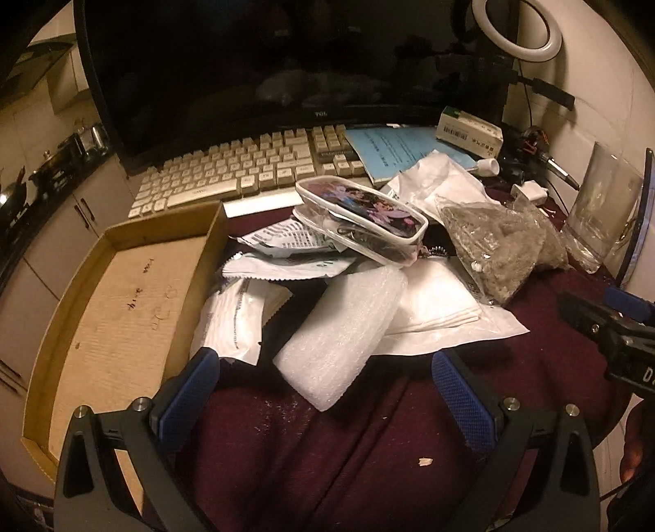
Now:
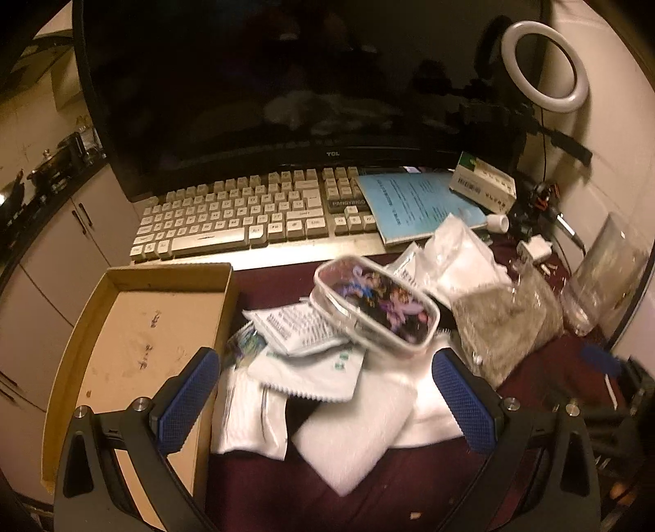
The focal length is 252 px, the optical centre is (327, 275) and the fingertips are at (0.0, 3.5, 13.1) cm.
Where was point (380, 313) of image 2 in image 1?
[362, 213]
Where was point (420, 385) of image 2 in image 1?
[414, 295]
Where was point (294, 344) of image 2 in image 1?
[274, 245]
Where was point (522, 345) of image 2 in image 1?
[524, 257]
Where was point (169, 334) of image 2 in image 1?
[159, 276]
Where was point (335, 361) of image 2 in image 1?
[317, 263]
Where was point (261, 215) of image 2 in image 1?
[253, 168]
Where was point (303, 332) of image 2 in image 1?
[284, 236]
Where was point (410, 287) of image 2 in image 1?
[395, 201]
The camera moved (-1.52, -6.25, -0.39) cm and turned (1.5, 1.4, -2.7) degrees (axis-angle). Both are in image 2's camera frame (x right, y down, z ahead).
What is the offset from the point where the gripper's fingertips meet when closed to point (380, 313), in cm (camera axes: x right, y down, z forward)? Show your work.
Match in image 1: (362, 213)
Lens distortion: small
Without the rotation = (362, 213) rotated by (-1.5, -1.4, 2.7) degrees = (358, 222)
Parallax in y = 222 - 313 = -91 px
Pixels from centre = 222 - 275 = -53 px
Depth = (focal length * move down - pixels from centre * move ahead) / parallax = (252 * (-6.25) - (-53) * (-0.39)) / (-91) = (-1575 - 20.67) / (-91) = -1595.67 / (-91) = 17.5 cm
Right of the camera = (x - centre x) * depth / focal length = (380 - 327) * 17.5 / 252 = 3.7 cm
Down from the camera = (y - centre y) * depth / focal length = (313 - 275) * 17.5 / 252 = 2.6 cm
Offset = (right, down, depth) - fingertips = (3.7, 2.6, 17.5) - (0.0, 3.5, 13.1) = (3.7, -0.9, 4.4) cm
If I closed now, would that point be between the fingertips? no
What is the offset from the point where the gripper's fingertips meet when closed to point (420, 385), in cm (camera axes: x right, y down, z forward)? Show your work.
Match in image 1: (414, 295)
Lens distortion: too large to triangulate
Estimated depth: about 16.6 cm
Right of the camera: about 7.0 cm
Down from the camera: about 8.2 cm
Offset = (right, down, depth) - fingertips = (7.0, 8.2, 16.6) - (0.0, 3.5, 13.1) = (7.0, 4.7, 3.5) cm
If I closed now, would that point be between the fingertips? no
